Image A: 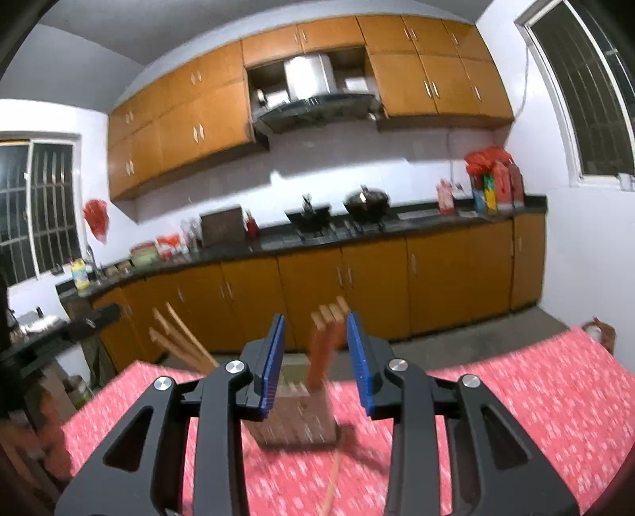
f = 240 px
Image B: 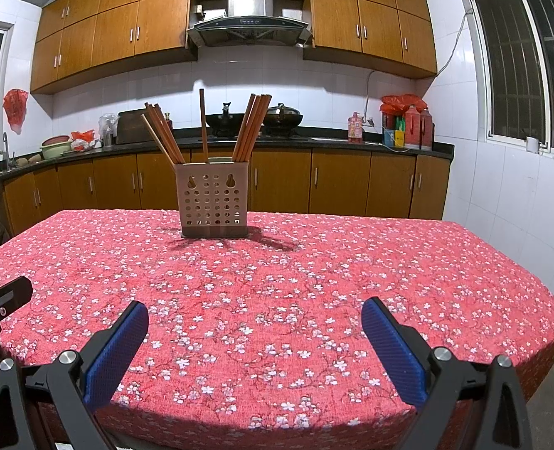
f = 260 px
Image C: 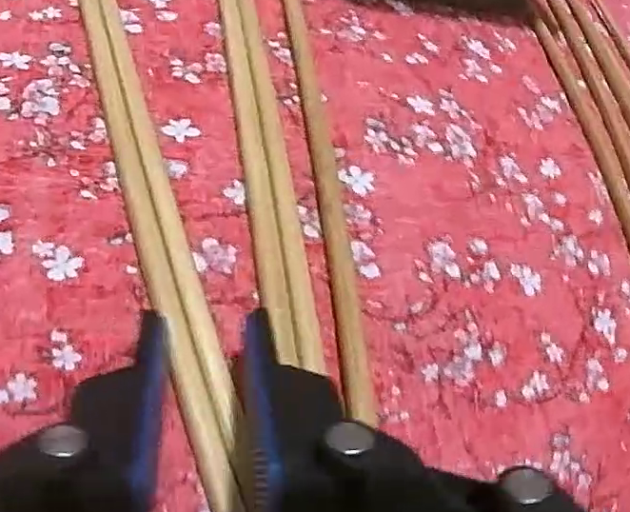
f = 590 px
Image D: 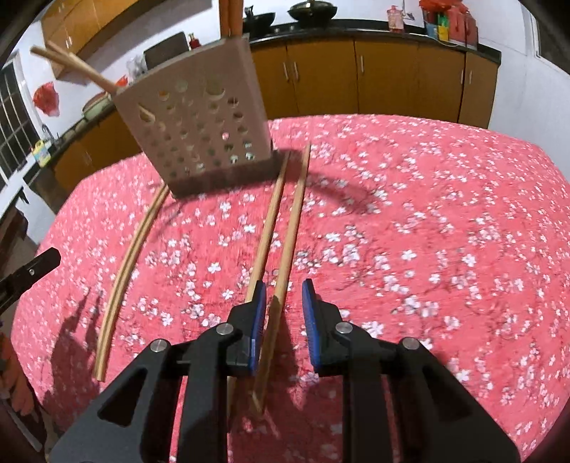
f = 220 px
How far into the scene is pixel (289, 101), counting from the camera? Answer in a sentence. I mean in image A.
Pixel (289, 101) is at a depth of 130 centimeters.
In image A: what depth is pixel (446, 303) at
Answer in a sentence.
The estimated depth of pixel (446, 303) from the camera is 137 centimeters.
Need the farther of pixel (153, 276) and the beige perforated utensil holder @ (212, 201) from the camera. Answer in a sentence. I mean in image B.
Between pixel (153, 276) and the beige perforated utensil holder @ (212, 201), the greater distance from the camera belongs to the beige perforated utensil holder @ (212, 201).
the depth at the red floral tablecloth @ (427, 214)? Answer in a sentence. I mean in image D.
Seen from the camera, the red floral tablecloth @ (427, 214) lies at a depth of 16 centimeters.
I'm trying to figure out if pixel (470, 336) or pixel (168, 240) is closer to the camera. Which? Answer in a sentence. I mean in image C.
For pixel (470, 336) versus pixel (168, 240), closer to the camera is pixel (168, 240).
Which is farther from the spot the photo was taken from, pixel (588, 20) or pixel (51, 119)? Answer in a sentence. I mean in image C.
Of the two, pixel (588, 20) and pixel (51, 119), the farther is pixel (588, 20).
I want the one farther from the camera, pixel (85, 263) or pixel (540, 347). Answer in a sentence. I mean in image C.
Ranking pixel (85, 263) and pixel (540, 347) by depth, the farther comes out as pixel (540, 347).
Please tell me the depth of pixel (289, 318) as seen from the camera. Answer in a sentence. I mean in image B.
The distance from the camera to pixel (289, 318) is 27 centimeters.
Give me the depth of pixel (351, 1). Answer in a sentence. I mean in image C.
Seen from the camera, pixel (351, 1) lies at a depth of 23 centimeters.
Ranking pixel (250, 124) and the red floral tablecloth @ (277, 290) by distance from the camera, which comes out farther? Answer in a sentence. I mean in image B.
Of pixel (250, 124) and the red floral tablecloth @ (277, 290), the one farther from the camera is pixel (250, 124).
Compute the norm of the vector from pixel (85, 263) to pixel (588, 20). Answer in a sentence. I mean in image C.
The real-world distance between pixel (85, 263) and pixel (588, 20) is approximately 31 centimeters.
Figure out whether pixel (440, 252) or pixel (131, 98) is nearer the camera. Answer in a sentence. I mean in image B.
Of pixel (131, 98) and pixel (440, 252), the camera is closer to pixel (440, 252).
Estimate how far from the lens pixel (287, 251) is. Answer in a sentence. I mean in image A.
Pixel (287, 251) sits 139 centimeters from the camera.
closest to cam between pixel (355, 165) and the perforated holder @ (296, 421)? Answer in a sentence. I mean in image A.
Depth-wise, of pixel (355, 165) and the perforated holder @ (296, 421), the nearer is the perforated holder @ (296, 421).
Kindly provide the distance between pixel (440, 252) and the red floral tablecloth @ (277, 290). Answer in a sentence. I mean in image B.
Going straight from pixel (440, 252) to the red floral tablecloth @ (277, 290) covers 36 centimeters.
